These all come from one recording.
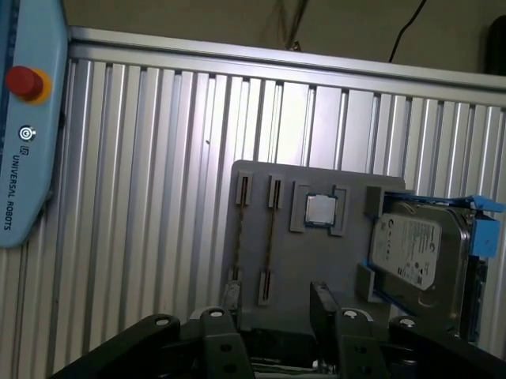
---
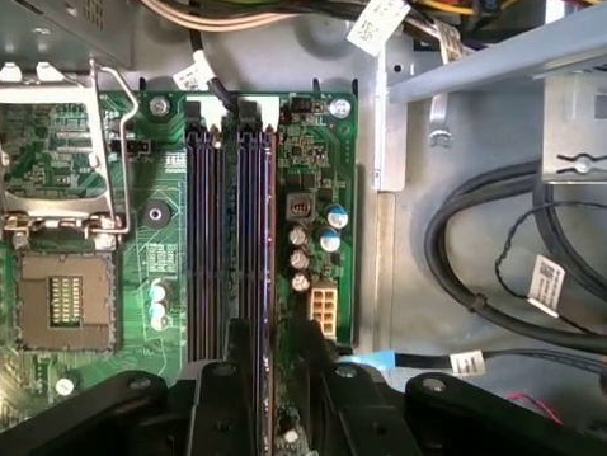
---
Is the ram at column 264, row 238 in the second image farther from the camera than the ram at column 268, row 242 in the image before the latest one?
Nope.
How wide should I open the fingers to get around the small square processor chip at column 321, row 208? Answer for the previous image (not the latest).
3.3 cm.
